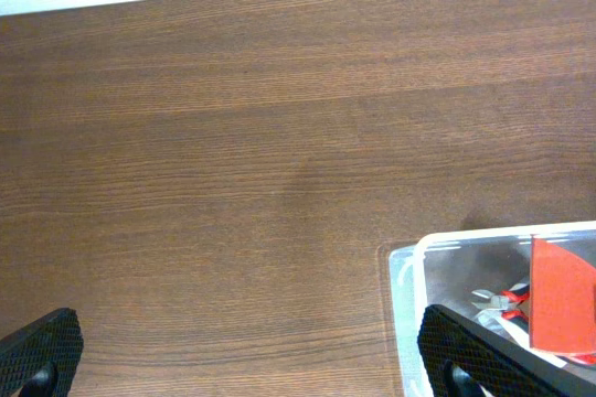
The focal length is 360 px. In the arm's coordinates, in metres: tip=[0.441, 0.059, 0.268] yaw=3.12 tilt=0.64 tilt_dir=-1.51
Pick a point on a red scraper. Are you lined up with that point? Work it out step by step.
Red scraper: at (566, 334)
Spot straight below the gripper: (267, 281)
Offset right in the image ≈ 0.249 m
Offset up in the image ≈ -0.038 m
Image right, in the arm's axes = (cos(yaw), sin(yaw)) = (cos(3.12), sin(3.12)) = (-1.000, 0.022)
Image up, in the arm's axes = (-sin(yaw), cos(yaw)) = (-0.022, -1.000)
Move = offset right × image right + offset up × image up = 0.249 × (-1.000, 0.022) + (-0.038) × (-0.022, -1.000) = (-0.248, 0.043) m
New position = tip + move = (0.441, 0.059) + (-0.248, 0.043) = (0.193, 0.102) m
Length of the move = √((-0.248)² + 0.043²) = 0.252 m
Lined up (within 0.02 m)? 0.252 ≥ 0.02, so no
